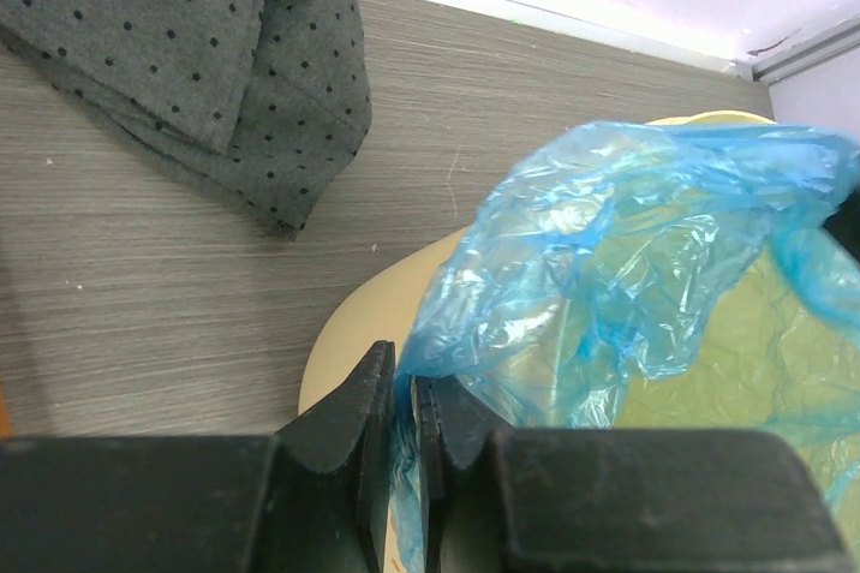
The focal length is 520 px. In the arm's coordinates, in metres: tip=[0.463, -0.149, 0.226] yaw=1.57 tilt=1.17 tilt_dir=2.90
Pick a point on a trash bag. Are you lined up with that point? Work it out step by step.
Trash bag: at (757, 342)
Where the gripper would land, going straight down: (403, 353)
Error right in the image ~ 0.157 m
Error up in the image ~ 0.011 m
Image right, in the arm's axes = (cos(yaw), sin(yaw)) = (cos(1.57), sin(1.57)) = (0.001, 1.000)
Image up, in the arm's axes = (-sin(yaw), cos(yaw)) = (-1.000, 0.001)
Move = error right * image right + error up * image up = 0.157 * (0.001, 1.000) + 0.011 * (-1.000, 0.001) = (-0.011, 0.157) m
New position = tip + move = (0.463, -0.149) + (-0.011, 0.157) = (0.452, 0.008) m
Length of the move = sqrt((-0.011)**2 + 0.157**2) = 0.157 m
Lined up (within 0.02 m)? 0.157 >= 0.02, so no
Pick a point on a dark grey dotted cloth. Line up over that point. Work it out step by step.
Dark grey dotted cloth: at (222, 81)
Where the gripper would land, going straight down: (403, 353)
Error right in the image ~ -0.040 m
Error up in the image ~ 0.159 m
Image right, in the arm's axes = (cos(yaw), sin(yaw)) = (cos(1.57), sin(1.57)) = (0.001, 1.000)
Image up, in the arm's axes = (-sin(yaw), cos(yaw)) = (-1.000, 0.001)
Move = error right * image right + error up * image up = -0.040 * (0.001, 1.000) + 0.159 * (-1.000, 0.001) = (-0.159, -0.040) m
New position = tip + move = (0.463, -0.149) + (-0.159, -0.040) = (0.304, -0.189) m
Length of the move = sqrt((-0.159)**2 + (-0.040)**2) = 0.164 m
Lined up before moving (within 0.02 m)? 0.164 >= 0.02, so no
